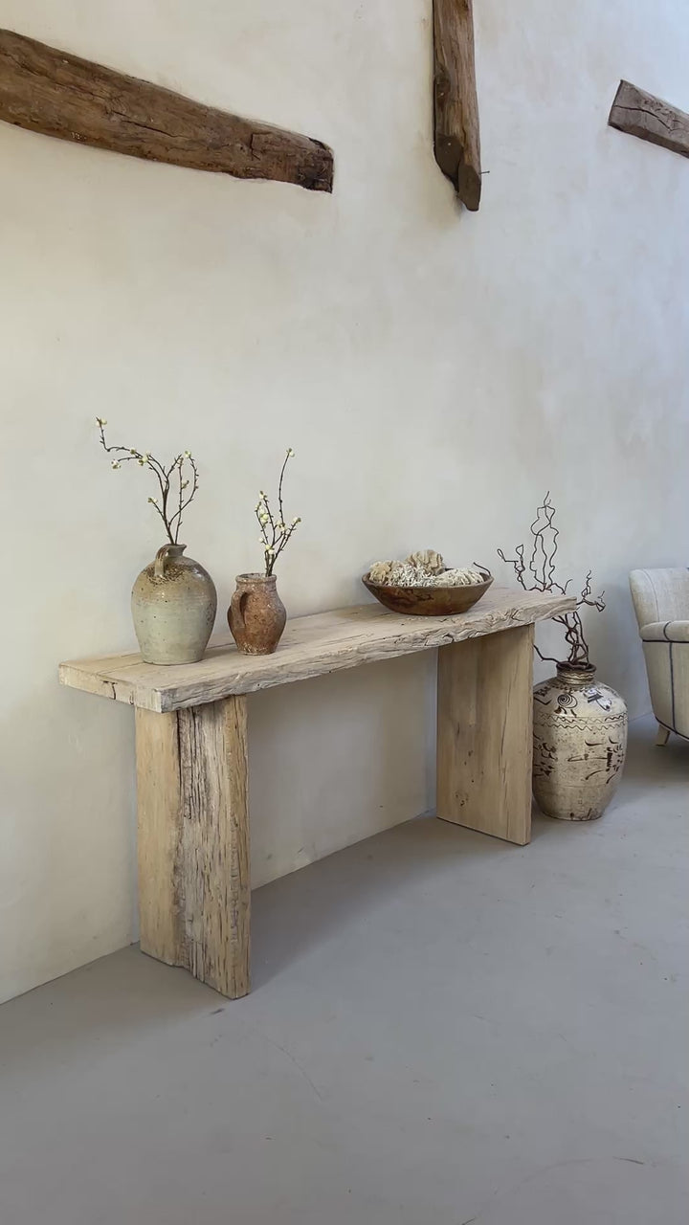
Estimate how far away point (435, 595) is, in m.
2.461
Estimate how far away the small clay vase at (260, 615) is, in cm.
204.5
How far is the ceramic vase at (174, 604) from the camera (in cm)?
196.5
